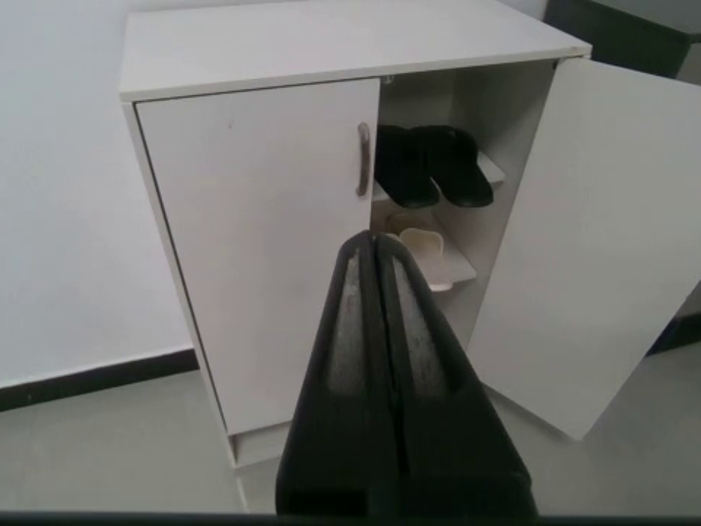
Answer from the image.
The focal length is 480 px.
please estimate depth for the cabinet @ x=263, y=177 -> 0.534 meters
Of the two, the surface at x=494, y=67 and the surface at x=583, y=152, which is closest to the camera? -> the surface at x=583, y=152
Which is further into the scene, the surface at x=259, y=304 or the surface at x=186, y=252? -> the surface at x=259, y=304
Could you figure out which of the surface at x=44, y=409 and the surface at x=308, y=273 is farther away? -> the surface at x=44, y=409
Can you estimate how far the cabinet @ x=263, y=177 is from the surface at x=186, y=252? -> 0.130 meters
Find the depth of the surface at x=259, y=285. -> 0.637 meters
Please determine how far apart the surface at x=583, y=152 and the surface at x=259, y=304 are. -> 0.474 meters
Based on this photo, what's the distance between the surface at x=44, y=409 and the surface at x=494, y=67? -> 1.143 meters
